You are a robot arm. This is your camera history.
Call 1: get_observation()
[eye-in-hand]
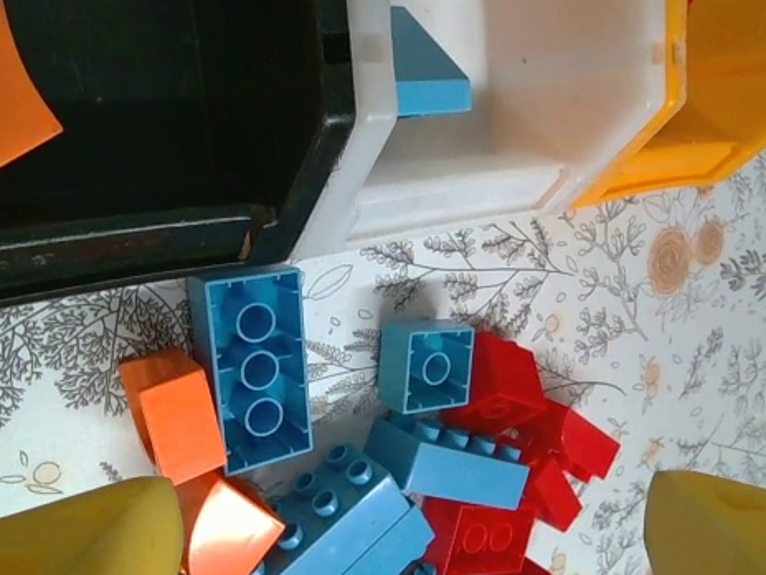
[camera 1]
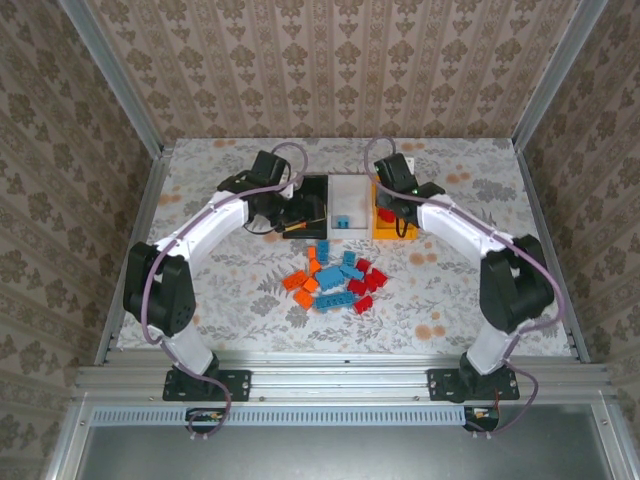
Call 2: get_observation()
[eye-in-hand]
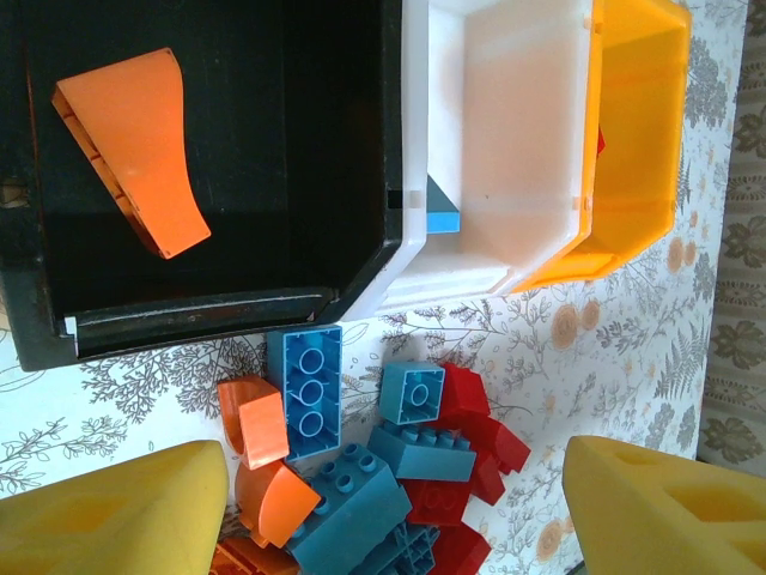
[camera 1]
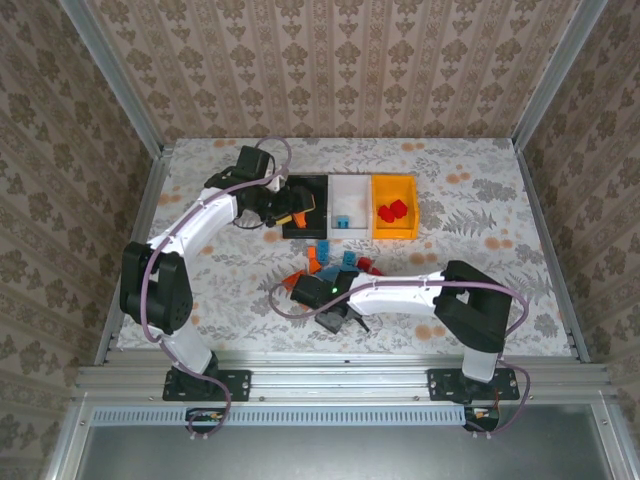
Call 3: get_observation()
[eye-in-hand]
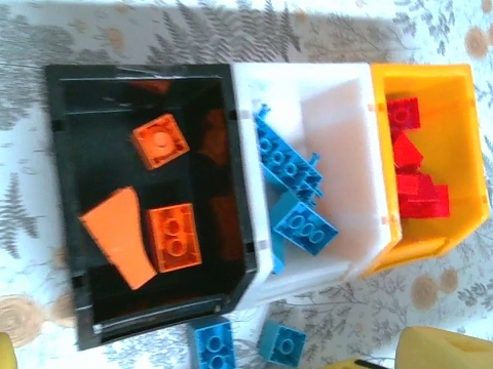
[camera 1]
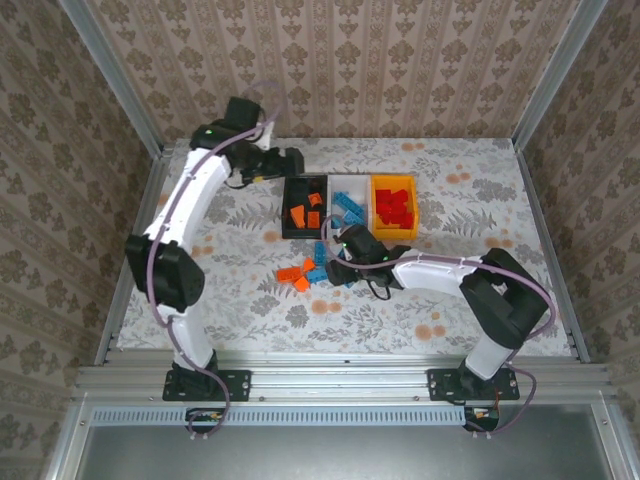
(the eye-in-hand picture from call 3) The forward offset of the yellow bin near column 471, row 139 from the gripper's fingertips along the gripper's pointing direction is 10.8 inches.
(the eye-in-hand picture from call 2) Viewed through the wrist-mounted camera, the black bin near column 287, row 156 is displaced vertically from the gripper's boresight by 1.2 inches up.
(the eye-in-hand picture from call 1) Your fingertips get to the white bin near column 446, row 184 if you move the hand 0.5 inches to the right, 0.2 inches up and 5.2 inches forward.
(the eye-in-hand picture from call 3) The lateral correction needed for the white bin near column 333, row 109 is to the right.
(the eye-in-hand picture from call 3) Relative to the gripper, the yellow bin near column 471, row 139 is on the right.
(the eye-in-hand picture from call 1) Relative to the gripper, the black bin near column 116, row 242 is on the left.
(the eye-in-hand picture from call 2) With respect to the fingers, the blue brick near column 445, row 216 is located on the right.
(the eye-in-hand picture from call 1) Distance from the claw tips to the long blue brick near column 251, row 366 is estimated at 5.1 inches.
